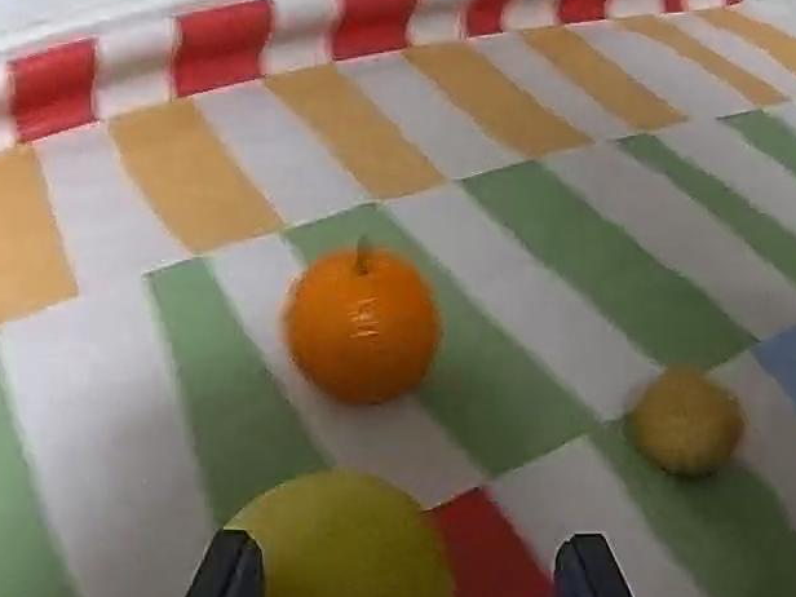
Trimming the image from the top edge downward, which of the small yellow fruit located at 686,425 or the orange located at 363,328 stays visible longer?
A) the orange
B) the small yellow fruit
=> B
If a divider were set up midway between the small yellow fruit located at 686,425 and the orange located at 363,328, which compartment would the orange located at 363,328 end up in, from the camera's view: right or left?
A) left
B) right
=> A
Would it be false to say the orange located at 363,328 is to the right of the small yellow fruit located at 686,425 from the camera's view?
A) yes
B) no
=> A
If your eyes travel up the frame, which of the orange located at 363,328 or the small yellow fruit located at 686,425 is the final one they meet?
A) the small yellow fruit
B) the orange
=> B
